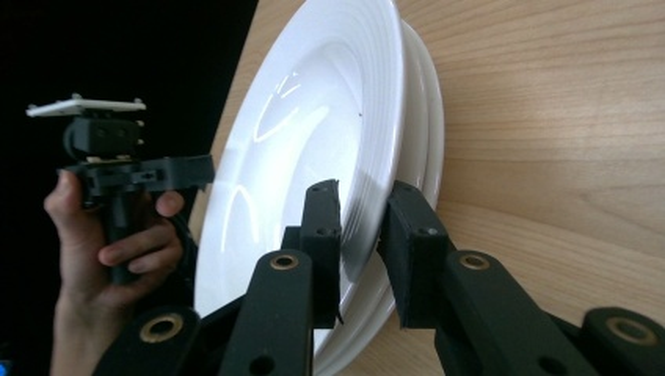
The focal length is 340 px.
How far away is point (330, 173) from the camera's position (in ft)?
0.65

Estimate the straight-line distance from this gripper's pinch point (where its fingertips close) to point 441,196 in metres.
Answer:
0.07

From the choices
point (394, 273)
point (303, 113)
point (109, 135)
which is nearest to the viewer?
point (394, 273)

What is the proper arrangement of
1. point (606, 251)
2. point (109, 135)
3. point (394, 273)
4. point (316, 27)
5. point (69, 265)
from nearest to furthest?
point (394, 273), point (606, 251), point (316, 27), point (69, 265), point (109, 135)

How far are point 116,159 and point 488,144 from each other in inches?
12.20

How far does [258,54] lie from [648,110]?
0.44 metres

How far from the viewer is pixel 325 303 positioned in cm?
7.8

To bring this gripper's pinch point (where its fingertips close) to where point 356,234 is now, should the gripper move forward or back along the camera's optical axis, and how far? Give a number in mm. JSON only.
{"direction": "back", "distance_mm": 19}

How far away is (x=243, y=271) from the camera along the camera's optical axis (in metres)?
0.23

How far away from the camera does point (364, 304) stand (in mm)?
99

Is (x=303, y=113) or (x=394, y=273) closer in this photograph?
(x=394, y=273)

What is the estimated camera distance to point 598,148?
115 millimetres

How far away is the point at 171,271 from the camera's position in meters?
0.33

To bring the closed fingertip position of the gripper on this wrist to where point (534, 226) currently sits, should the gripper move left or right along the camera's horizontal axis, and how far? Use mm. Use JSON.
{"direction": "right", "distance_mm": 66}

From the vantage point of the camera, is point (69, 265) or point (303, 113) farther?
point (69, 265)

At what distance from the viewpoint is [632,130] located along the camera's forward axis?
10.9 centimetres

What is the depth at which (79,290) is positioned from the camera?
0.28 meters

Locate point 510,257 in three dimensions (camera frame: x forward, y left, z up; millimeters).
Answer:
(130, -69, -27)

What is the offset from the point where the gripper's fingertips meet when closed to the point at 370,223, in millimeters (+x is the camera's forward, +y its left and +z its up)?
(-23, -1, -3)

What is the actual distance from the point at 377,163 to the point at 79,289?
12.12 inches

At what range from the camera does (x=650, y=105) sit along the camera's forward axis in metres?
0.11

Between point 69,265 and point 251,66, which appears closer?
point 69,265

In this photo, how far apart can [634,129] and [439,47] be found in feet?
0.34

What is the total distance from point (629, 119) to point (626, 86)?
0.01 m

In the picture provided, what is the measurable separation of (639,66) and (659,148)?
29 mm

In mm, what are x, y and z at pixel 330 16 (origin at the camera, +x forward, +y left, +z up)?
(179, 1, 91)

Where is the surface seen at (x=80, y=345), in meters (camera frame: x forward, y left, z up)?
(0.296, 0.220, -0.138)
